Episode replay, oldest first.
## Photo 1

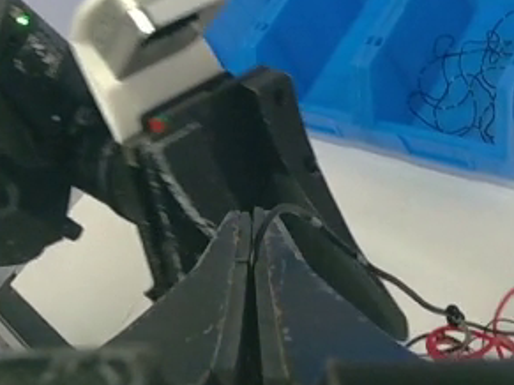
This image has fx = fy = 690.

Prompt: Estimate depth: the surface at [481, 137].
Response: 67.6 centimetres

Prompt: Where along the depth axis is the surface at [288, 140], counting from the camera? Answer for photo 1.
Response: 29.1 centimetres

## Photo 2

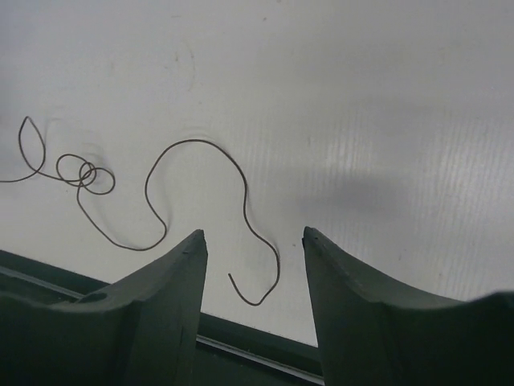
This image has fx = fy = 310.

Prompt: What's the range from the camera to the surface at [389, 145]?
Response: 22.5 centimetres

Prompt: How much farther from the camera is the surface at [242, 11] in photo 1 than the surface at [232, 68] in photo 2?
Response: 66.4 centimetres

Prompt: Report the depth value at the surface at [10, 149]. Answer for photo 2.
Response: 37.8 centimetres

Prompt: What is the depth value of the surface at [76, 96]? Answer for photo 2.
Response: 32.9 centimetres

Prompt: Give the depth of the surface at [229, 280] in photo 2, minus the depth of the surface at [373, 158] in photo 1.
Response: -44.7 centimetres

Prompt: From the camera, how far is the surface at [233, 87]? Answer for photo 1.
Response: 29.0 centimetres

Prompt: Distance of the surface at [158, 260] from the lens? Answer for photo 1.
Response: 30.5 centimetres

